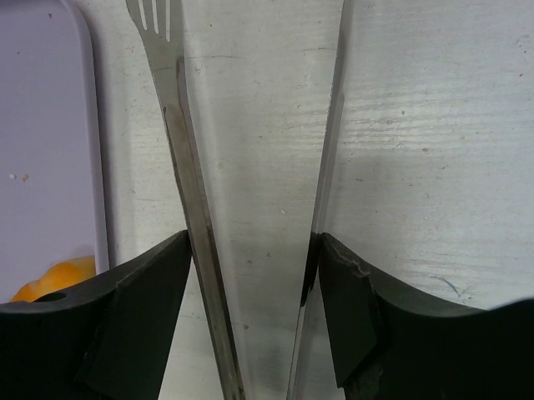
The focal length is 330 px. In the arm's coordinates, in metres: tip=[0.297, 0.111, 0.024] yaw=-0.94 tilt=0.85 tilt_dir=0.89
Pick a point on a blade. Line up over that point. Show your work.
Blade: at (301, 346)
Going straight down, the gripper lands at: (260, 237)
Gap right in the image ≈ 0.021 m
Gap up in the image ≈ -0.054 m
Image right, in the arm's axes = (cos(yaw), sin(yaw)) = (cos(-0.94), sin(-0.94)) = (0.590, -0.808)
Image up, in the arm's axes = (-sin(yaw), cos(yaw)) = (0.808, 0.590)
Move = gap right × image right + gap up × image up = 0.021 × (0.590, -0.808) + (-0.054) × (0.808, 0.590) = (-0.031, -0.049) m
New position = tip + move = (0.297, 0.111) + (-0.031, -0.049) = (0.266, 0.062) m
Length of the move = √((-0.031)² + (-0.049)²) = 0.058 m
Already lined up (within 0.02 m)? 0.058 ≥ 0.02, so no
